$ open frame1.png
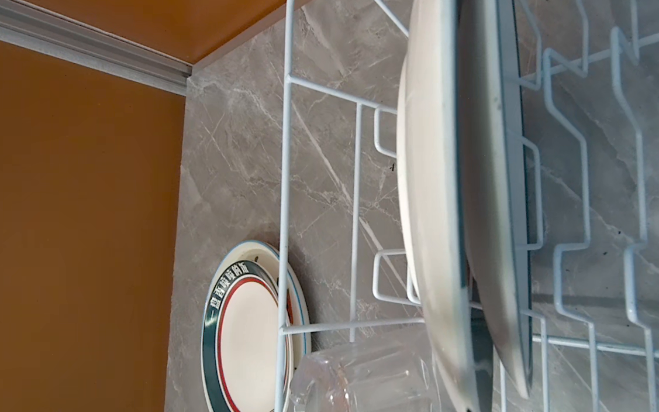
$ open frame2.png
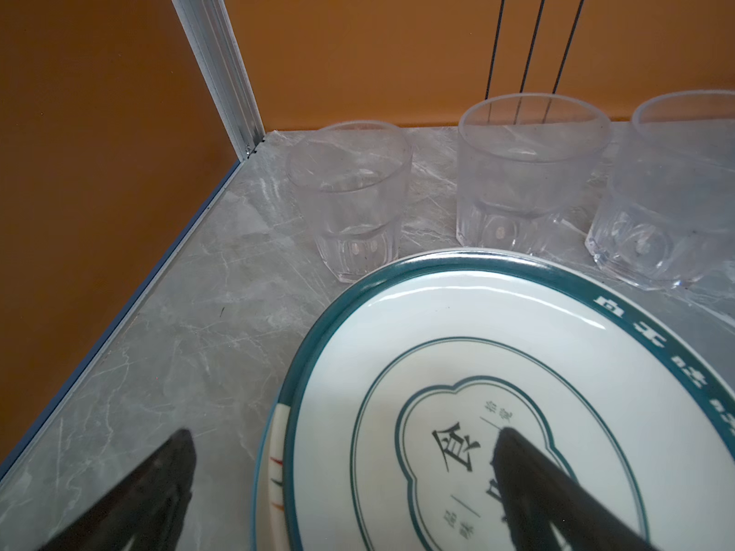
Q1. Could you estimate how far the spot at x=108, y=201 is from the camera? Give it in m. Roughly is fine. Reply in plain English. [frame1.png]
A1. It's 0.67 meters away.

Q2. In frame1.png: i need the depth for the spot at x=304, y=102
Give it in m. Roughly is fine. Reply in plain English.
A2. It's 0.44 meters away.

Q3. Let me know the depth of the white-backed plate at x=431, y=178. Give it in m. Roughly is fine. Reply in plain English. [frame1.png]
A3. Approximately 0.08 meters.

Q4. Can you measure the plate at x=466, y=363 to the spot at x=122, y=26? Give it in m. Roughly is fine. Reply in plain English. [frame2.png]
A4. My estimate is 0.41 meters.

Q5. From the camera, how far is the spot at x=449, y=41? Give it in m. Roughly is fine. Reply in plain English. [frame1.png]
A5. I'd say 0.08 meters.

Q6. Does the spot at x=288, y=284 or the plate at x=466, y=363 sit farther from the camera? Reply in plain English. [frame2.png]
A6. The spot at x=288, y=284 is the farther one.

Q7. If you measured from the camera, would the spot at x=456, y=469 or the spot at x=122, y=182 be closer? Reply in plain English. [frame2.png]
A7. The spot at x=456, y=469 is closer.

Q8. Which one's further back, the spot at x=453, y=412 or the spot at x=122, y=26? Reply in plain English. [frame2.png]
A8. The spot at x=122, y=26 is farther.

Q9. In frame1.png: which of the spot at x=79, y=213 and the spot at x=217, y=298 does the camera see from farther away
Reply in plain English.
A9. The spot at x=79, y=213, it's more distant.

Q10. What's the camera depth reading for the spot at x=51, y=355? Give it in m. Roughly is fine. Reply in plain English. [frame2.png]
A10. Around 0.24 meters.

